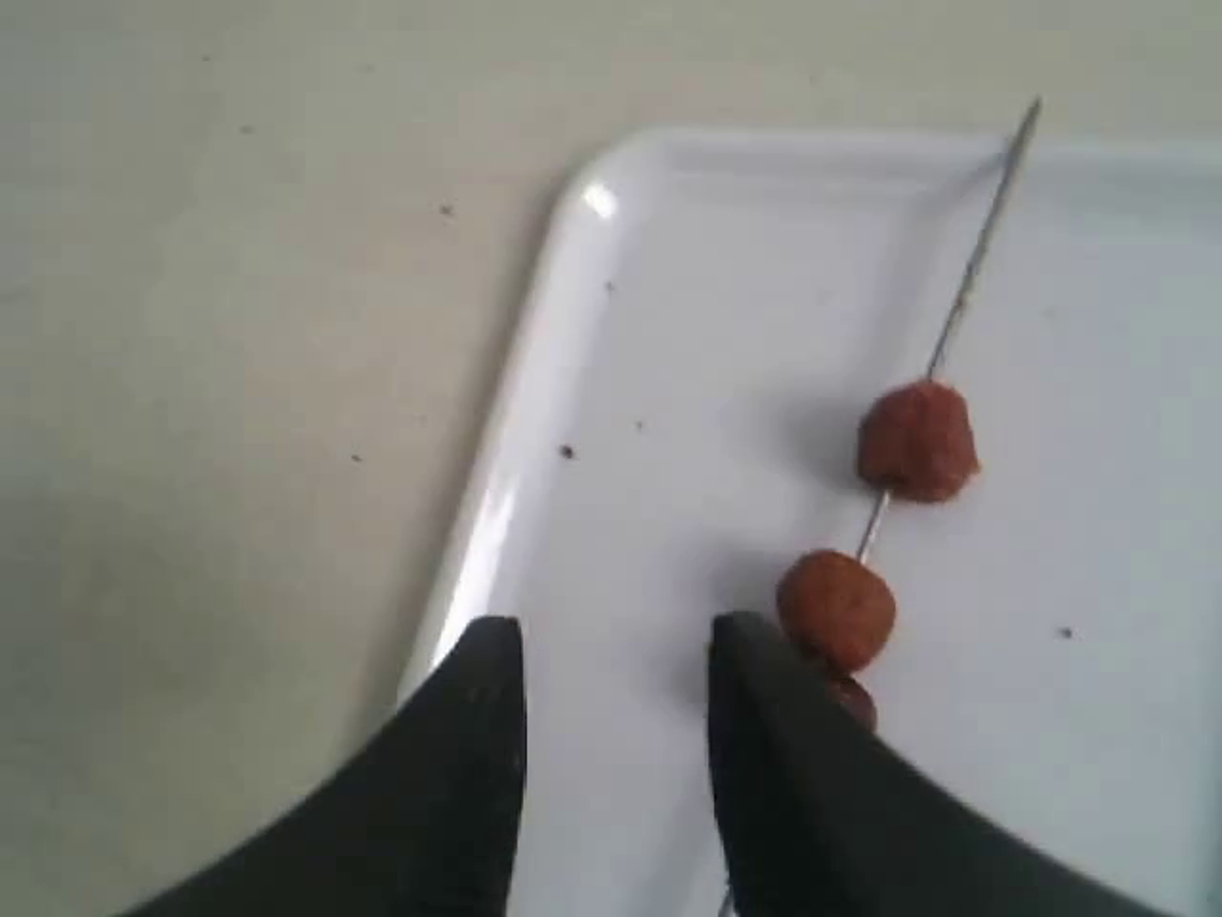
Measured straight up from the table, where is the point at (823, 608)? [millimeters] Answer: 20 millimetres
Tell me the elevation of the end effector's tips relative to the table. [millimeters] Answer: 107 millimetres
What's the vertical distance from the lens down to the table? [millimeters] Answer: 224 millimetres
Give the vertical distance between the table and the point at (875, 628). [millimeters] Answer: 16 millimetres
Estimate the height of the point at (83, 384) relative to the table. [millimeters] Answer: 0 millimetres
